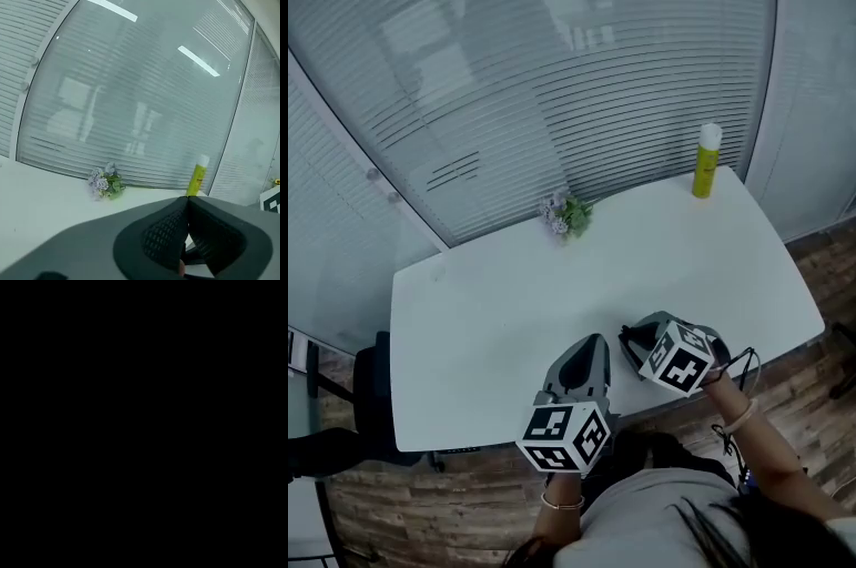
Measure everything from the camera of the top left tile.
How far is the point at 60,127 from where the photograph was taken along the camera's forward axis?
0.516m

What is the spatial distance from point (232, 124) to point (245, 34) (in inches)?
30.89

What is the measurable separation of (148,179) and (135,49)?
0.610 m

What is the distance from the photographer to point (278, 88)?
34.63 inches

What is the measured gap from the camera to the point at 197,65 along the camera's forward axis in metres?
0.598

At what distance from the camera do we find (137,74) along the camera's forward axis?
1.785 feet

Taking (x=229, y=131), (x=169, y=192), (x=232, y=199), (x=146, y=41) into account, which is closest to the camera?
(x=146, y=41)

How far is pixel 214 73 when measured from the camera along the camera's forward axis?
0.633 metres

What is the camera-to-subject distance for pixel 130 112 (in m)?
0.571

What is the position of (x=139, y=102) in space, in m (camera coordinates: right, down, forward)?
(-0.008, -0.162, 0.572)

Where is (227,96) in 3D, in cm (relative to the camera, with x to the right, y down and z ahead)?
(54.9, -28.8, 68.7)

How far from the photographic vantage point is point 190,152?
2.263ft

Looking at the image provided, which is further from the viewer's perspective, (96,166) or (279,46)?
(279,46)

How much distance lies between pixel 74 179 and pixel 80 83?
36.8 centimetres

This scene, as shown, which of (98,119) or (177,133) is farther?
(177,133)

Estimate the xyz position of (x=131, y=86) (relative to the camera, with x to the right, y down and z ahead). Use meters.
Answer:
(-0.044, -0.227, 0.549)

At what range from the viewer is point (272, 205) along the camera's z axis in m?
0.081

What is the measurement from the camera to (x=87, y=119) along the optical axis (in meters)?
0.535

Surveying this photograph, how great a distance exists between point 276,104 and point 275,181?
1.187 metres

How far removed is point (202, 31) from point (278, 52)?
1334 millimetres

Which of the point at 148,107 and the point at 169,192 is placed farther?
the point at 169,192

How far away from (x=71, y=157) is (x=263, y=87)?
1493 mm

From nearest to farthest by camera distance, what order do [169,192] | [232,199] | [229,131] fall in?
[169,192] → [229,131] → [232,199]
